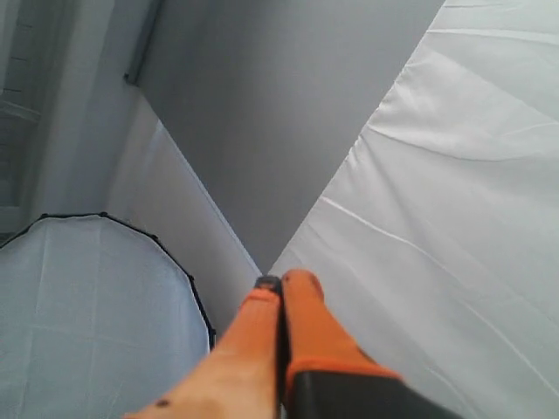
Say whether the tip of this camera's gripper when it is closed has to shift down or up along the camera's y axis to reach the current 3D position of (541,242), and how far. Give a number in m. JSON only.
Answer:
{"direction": "down", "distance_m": 0.044}

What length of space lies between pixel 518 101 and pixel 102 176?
2.198 meters

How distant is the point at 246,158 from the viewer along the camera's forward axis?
1.360m

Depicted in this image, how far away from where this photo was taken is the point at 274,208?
122.9 cm

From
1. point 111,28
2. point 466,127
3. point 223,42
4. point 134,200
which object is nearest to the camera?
point 466,127

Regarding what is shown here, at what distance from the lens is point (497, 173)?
2.319ft

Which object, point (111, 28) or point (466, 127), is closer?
point (466, 127)

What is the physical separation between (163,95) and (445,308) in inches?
59.08

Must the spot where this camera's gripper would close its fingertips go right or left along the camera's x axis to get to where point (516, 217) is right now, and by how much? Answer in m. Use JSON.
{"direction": "right", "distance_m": 0.372}

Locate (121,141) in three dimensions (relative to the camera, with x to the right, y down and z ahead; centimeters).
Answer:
(-84.2, -26.4, 232.5)

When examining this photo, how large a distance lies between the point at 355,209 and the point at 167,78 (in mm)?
1228

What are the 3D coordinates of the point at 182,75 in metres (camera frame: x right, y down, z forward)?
(-0.386, -0.463, 1.730)

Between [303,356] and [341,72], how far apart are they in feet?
3.306

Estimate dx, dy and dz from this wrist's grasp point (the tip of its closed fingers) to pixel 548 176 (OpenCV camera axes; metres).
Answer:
(0.401, -0.055, 0.529)

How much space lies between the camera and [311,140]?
1.104 meters

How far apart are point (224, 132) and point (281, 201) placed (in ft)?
1.327

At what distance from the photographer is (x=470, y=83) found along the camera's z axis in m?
0.754

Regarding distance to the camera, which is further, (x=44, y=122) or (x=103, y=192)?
(x=103, y=192)

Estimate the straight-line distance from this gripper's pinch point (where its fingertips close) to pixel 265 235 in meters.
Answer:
1.148

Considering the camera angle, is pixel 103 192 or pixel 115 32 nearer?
pixel 115 32

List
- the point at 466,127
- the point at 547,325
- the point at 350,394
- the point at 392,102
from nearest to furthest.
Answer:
the point at 350,394 < the point at 547,325 < the point at 466,127 < the point at 392,102

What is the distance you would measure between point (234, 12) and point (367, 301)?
102.0 cm

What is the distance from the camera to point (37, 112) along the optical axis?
2.181m

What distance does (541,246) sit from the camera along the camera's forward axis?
2.145 feet

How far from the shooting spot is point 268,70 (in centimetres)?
126.3

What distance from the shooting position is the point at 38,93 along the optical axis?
83.21 inches

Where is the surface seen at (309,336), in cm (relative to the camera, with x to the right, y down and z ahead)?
(0.6, 2.8, 8.3)
